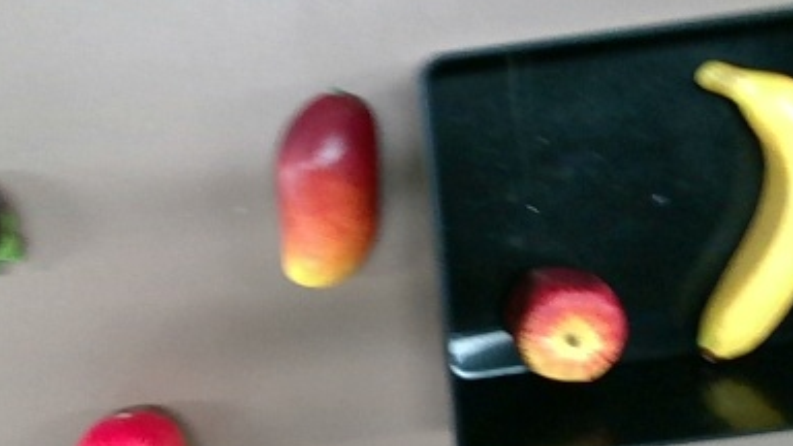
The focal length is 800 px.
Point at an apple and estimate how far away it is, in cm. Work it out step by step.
Pixel: (568, 325)
Edge pixels: (509, 326), (626, 326)
Size in the image = 626 - 509 = 117 px
True size: about 7.1 cm
Distance from the camera = focal length * true size / size in the image = 800 * 7.1 / 117 = 48.5 cm
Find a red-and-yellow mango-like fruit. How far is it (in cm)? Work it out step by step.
Pixel: (329, 188)
Edge pixels: (328, 93), (328, 285)
Size in the image = 285 - 93 = 192 px
True size: about 11.6 cm
Distance from the camera = focal length * true size / size in the image = 800 * 11.6 / 192 = 48.3 cm
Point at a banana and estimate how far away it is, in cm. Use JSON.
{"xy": [777, 207], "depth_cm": 50.1}
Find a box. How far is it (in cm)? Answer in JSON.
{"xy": [579, 160], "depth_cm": 51.8}
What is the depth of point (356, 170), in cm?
46.1
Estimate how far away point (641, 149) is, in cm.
51.6
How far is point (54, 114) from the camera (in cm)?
51.1
